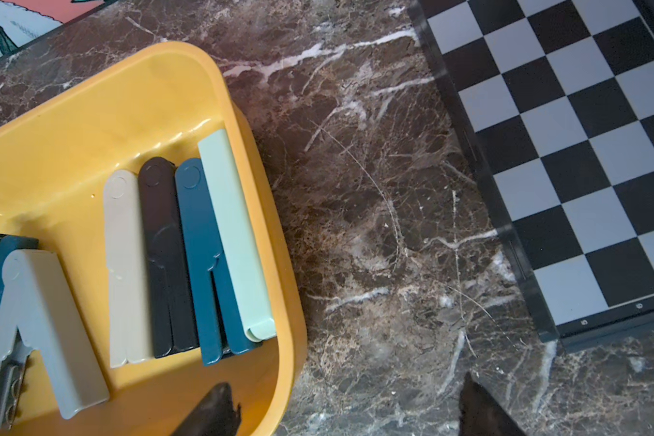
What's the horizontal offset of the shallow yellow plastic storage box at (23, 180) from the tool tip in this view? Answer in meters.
It comes to 0.281 meters left.
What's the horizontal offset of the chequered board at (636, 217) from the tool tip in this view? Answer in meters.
It comes to 0.157 meters right.
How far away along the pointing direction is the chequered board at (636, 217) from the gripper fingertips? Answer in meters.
0.095 meters or so.
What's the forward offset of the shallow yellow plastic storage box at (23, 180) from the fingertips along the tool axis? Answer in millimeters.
Roughly 201 millimeters.
